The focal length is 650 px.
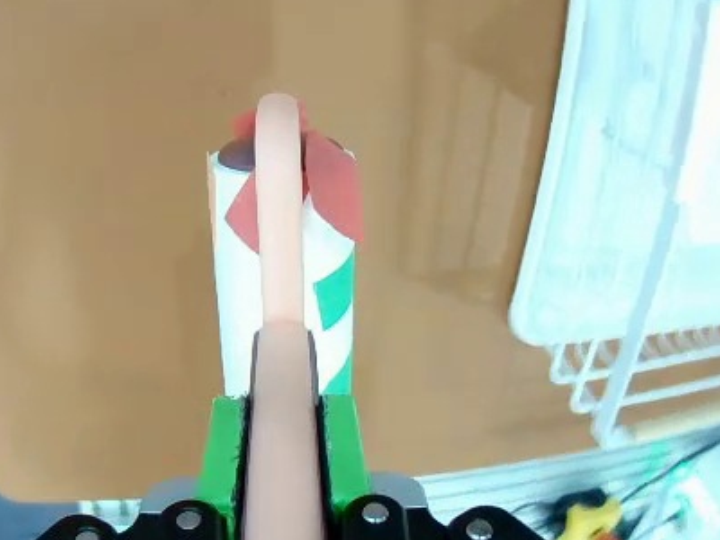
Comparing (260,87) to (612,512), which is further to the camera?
(612,512)

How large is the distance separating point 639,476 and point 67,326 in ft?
2.614

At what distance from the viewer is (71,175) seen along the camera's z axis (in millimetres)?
369

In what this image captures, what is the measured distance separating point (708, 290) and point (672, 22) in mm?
273

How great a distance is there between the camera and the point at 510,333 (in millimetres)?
532

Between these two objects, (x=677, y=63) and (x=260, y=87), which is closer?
(x=260, y=87)

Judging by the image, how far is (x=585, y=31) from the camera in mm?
414

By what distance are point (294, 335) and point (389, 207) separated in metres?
0.305

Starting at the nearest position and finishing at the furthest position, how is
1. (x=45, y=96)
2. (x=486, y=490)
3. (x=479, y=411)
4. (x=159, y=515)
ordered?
1. (x=159, y=515)
2. (x=45, y=96)
3. (x=479, y=411)
4. (x=486, y=490)

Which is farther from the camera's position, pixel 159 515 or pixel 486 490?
pixel 486 490

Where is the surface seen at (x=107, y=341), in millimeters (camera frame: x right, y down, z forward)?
(-175, 50, 429)

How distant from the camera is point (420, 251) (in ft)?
1.537

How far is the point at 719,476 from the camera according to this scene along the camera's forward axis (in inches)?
34.29

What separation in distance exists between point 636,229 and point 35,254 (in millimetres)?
457

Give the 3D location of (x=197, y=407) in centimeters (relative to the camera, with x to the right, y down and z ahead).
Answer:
(-12.2, 10.5, 47.5)

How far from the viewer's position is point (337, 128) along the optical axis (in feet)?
1.338

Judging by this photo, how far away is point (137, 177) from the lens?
0.383 metres

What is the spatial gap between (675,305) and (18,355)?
564 mm

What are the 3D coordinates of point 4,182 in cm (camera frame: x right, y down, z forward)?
(-21.7, -5.4, 35.7)

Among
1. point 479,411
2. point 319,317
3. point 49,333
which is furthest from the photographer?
point 479,411

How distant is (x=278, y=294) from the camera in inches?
5.92

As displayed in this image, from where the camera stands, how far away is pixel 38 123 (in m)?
0.348

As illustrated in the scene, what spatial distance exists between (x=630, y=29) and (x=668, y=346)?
321mm
